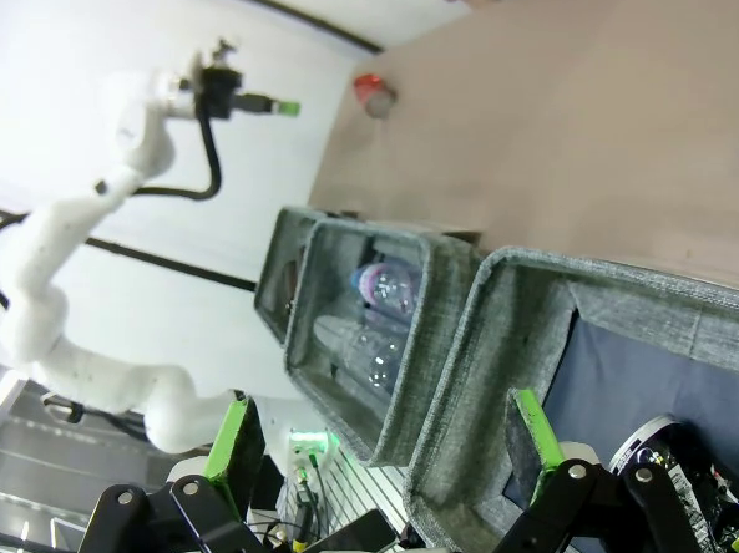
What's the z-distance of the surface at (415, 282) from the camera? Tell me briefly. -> Somewhere near 51.2cm.
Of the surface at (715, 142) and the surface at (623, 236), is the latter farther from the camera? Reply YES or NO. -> YES
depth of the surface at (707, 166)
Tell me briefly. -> 25.1cm.
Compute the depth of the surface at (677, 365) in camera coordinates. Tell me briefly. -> Roughly 24.1cm.
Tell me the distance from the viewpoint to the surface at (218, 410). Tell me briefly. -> 86.2cm from the camera.
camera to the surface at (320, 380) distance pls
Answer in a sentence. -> It's roughly 60.7cm from the lens.
